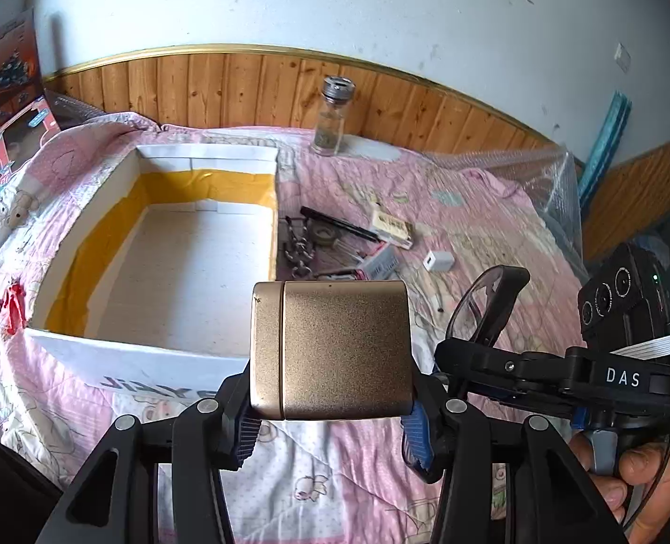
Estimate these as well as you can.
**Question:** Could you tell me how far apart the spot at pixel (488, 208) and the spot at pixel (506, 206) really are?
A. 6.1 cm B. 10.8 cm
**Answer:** B

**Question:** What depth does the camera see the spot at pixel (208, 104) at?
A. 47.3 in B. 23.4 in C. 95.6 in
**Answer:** B

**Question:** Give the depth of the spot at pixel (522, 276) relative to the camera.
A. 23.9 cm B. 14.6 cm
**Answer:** B

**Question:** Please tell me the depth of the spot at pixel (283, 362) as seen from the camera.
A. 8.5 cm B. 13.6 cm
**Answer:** A

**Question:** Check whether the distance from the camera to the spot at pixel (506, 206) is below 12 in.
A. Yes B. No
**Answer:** B

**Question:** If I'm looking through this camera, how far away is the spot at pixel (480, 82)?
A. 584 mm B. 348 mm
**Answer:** A

